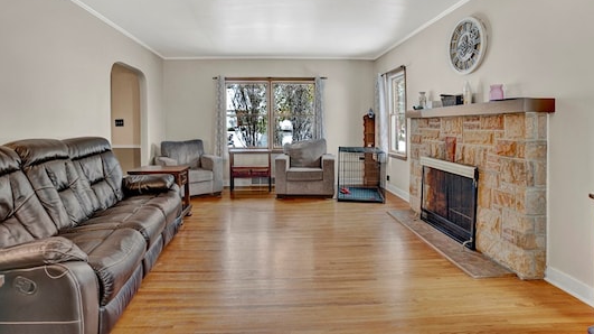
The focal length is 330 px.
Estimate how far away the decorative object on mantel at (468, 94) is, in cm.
333.9
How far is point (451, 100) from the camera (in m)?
3.548
